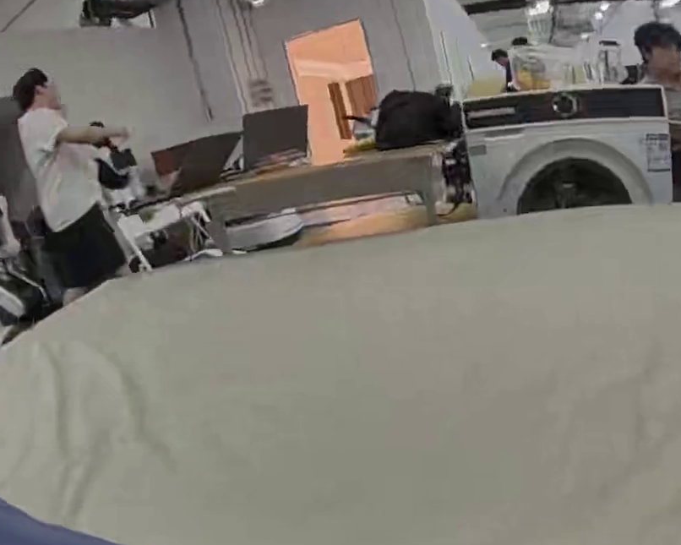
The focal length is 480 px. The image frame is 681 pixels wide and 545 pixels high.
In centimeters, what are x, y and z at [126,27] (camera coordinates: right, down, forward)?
(-263.3, -323.0, 534.0)

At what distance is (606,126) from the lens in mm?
1181

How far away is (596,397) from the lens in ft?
1.09

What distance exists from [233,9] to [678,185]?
6.29 meters

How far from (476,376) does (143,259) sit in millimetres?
2011

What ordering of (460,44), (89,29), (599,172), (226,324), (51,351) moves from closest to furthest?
1. (226,324)
2. (51,351)
3. (599,172)
4. (89,29)
5. (460,44)

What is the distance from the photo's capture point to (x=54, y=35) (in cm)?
445.9

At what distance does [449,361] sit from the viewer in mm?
444

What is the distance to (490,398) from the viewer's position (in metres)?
0.37

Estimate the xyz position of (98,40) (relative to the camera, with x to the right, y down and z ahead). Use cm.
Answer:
(-280.5, -290.5, 497.8)

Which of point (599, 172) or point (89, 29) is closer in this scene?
point (599, 172)

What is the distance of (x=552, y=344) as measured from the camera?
1.418ft

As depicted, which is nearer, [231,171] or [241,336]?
[241,336]

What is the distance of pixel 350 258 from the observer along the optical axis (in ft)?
3.13

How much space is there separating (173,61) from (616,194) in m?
6.11

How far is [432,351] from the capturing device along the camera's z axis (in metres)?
0.47

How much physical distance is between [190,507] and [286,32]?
683.9cm

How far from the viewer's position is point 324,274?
0.87m

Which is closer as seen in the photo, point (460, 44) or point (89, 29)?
point (89, 29)

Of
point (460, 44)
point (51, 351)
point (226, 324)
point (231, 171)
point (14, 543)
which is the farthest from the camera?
point (460, 44)

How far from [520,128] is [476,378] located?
1.08 m

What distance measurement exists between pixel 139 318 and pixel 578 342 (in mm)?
777

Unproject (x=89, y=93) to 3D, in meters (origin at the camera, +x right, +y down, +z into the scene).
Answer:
(-2.758, -2.154, 4.833)
